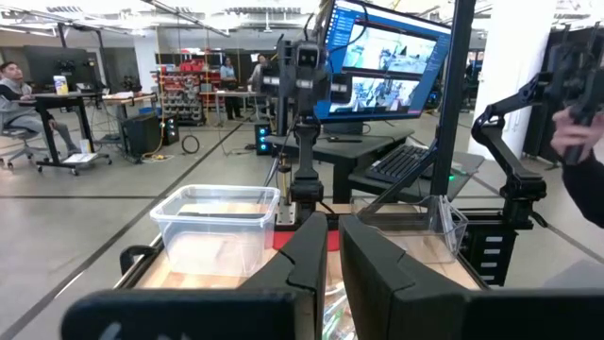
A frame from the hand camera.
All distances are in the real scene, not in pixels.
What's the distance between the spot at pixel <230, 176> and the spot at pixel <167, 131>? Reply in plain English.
The distance from the spot at pixel <230, 176> to the spot at pixel <167, 131> is 159 centimeters.
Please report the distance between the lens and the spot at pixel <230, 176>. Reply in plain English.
Judging by eye, the spot at pixel <230, 176> is 309 centimeters from the camera.
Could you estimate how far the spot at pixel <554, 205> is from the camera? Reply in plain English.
The spot at pixel <554, 205> appears at a camera distance of 249 centimeters.
